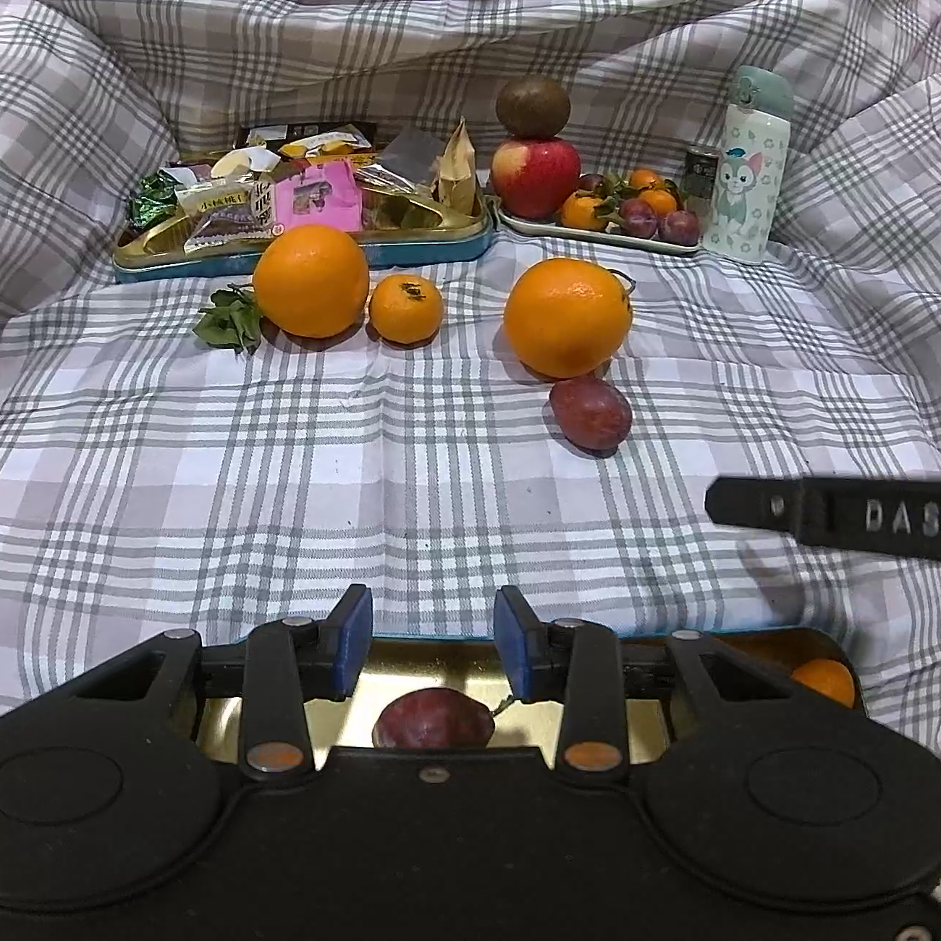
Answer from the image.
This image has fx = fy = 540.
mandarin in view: yes
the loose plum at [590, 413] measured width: 4.6cm
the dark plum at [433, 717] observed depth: 17.8cm
